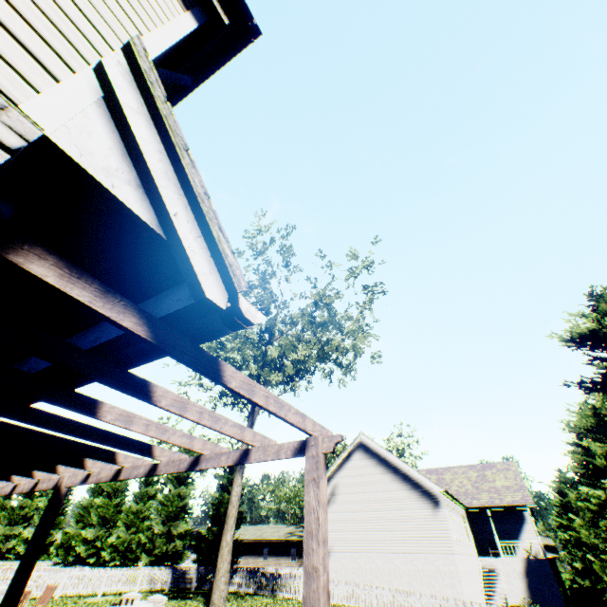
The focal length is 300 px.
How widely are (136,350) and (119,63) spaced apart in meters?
1.90

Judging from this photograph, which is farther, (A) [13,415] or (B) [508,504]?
(B) [508,504]

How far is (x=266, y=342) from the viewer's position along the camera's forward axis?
939 inches

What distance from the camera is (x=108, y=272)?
6.74ft

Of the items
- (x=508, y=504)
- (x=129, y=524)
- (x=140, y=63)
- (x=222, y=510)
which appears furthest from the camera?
(x=129, y=524)

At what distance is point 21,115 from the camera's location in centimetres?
132

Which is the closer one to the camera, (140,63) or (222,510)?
(140,63)

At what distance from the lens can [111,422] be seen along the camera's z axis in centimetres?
300

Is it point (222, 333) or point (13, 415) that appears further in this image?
point (13, 415)

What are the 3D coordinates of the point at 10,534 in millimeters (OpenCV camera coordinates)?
(-42298, 33386, 43875)

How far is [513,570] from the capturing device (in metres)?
23.8

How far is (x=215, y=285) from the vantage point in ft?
6.34

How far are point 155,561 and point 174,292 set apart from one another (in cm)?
4099

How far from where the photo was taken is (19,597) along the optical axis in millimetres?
4207

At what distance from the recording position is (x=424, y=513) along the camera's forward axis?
813 inches

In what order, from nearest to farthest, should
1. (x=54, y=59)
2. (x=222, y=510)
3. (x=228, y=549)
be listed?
1. (x=54, y=59)
2. (x=228, y=549)
3. (x=222, y=510)

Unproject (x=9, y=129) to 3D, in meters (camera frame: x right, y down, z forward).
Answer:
(-1.22, -0.72, 1.25)

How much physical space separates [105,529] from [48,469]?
44.5 metres

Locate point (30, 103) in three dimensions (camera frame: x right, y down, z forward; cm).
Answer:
(-121, -89, 135)

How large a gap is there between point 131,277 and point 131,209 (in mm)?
584

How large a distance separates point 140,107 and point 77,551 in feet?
166

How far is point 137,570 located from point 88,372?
2856 centimetres

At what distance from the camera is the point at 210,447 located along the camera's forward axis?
3.94 m
